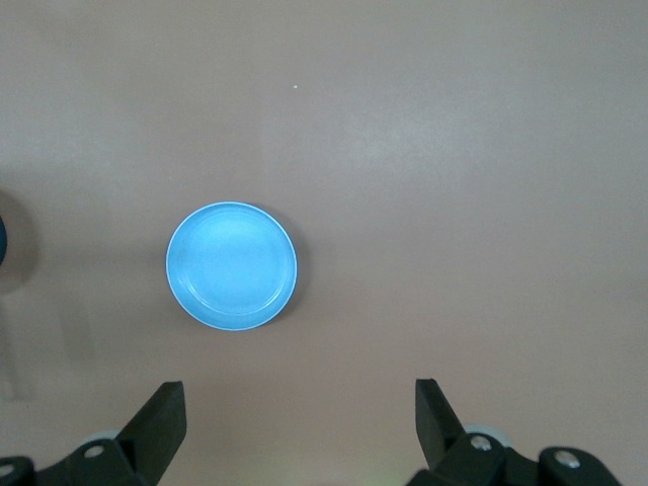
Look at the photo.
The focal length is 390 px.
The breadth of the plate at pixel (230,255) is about 19.5 centimetres.
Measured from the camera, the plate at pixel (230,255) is 59.7 centimetres away.
